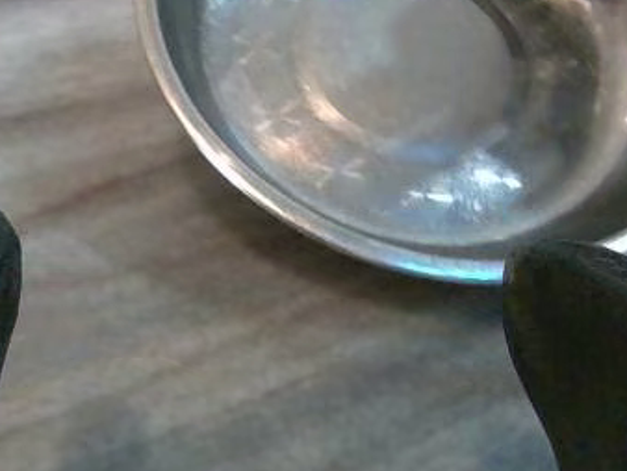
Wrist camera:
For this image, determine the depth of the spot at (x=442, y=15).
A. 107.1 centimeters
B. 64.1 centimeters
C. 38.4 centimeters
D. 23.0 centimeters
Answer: D
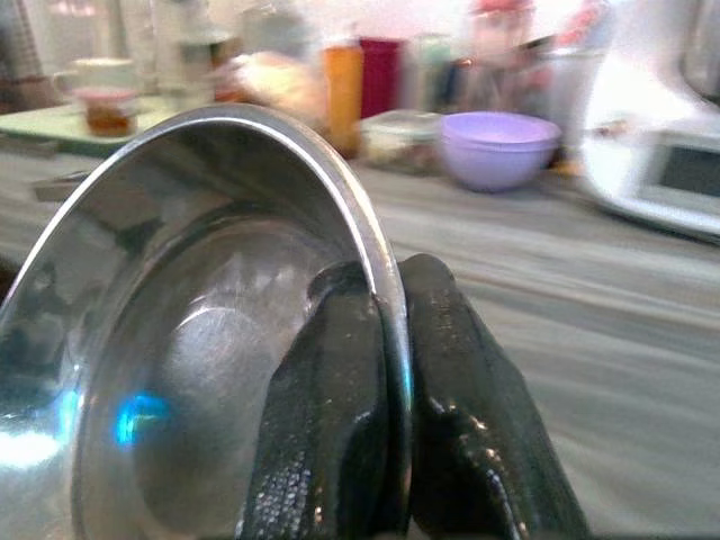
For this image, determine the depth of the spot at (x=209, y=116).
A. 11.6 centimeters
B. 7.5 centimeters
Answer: A
